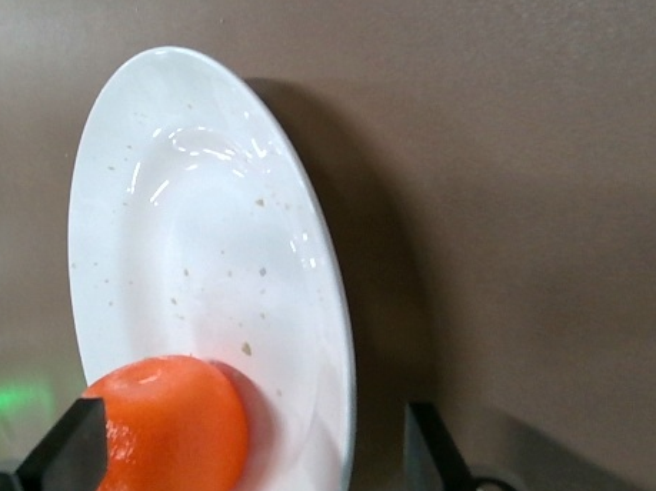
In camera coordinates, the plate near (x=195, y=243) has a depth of 0.26 meters.
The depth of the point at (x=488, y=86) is 0.15 meters.
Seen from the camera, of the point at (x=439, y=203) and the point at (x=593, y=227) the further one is the point at (x=439, y=203).
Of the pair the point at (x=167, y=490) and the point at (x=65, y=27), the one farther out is the point at (x=65, y=27).
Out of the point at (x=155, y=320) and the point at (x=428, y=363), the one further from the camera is the point at (x=155, y=320).
